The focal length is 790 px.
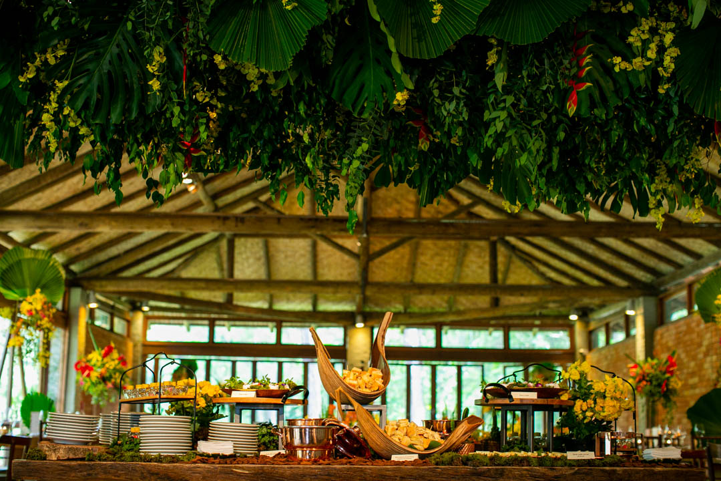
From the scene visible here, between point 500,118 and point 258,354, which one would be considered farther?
point 258,354

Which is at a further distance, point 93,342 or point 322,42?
point 93,342

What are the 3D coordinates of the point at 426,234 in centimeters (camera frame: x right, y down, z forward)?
(99, -9, 1177)

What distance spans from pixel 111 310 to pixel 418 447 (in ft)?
44.1

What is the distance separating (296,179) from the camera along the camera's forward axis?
324 centimetres

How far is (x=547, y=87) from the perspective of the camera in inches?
105

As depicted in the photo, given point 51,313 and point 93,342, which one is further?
point 93,342

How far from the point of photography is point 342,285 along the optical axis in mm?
14094

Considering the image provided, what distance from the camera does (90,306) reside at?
1381cm

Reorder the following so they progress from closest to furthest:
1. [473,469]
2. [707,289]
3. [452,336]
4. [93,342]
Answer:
[473,469] < [707,289] < [93,342] < [452,336]

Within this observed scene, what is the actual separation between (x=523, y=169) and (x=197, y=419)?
8.81 ft

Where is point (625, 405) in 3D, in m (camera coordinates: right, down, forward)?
(1.43, 0.89, 4.27)

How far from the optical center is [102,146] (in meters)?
2.80

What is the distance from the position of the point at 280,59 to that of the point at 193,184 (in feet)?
30.8

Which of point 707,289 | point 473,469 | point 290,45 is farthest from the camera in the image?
point 707,289

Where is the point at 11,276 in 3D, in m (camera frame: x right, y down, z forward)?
(-4.32, 0.44, 9.77)

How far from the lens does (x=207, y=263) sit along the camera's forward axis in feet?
51.6

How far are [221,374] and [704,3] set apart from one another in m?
15.7

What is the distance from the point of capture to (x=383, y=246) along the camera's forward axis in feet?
50.1

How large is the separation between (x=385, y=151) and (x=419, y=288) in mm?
10705

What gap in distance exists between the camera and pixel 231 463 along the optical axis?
322 centimetres

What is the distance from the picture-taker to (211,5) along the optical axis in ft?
8.11

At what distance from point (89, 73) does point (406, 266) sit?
13.3 m
